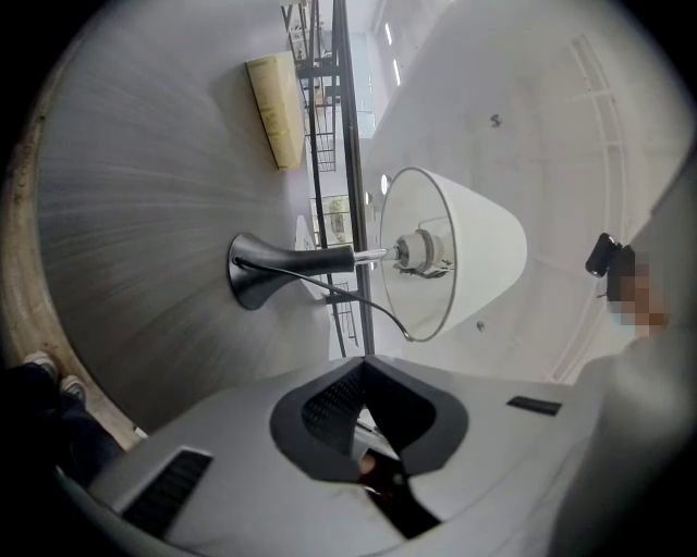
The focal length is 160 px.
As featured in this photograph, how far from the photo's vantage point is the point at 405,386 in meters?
0.066

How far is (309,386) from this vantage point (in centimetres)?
6.8

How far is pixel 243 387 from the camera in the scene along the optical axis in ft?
0.204

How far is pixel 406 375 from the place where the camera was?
74mm

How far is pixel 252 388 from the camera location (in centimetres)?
6.3

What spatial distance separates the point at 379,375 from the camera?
82mm

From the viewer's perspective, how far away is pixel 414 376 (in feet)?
0.239
